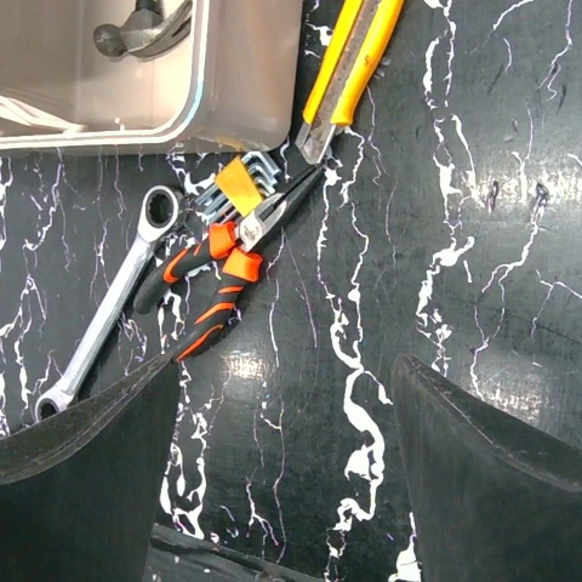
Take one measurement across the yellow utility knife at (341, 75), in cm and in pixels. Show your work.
Real span ≈ 2.7 cm
Opposite edges: (320, 67), (365, 85)
Span in the image = √((365 − 320)² + (85 − 67)²) = 48 px
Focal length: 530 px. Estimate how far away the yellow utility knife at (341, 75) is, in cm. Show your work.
Depth = focal length × real span ÷ span in the image = 530 × 2.7 ÷ 48 = 29.8 cm
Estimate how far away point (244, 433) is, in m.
0.34
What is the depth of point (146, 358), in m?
0.38
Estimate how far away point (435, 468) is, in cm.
10.4
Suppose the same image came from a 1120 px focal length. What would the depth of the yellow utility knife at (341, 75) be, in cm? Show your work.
Depth = focal length × real span ÷ span in the image = 1120 × 2.7 ÷ 48 = 63.0 cm
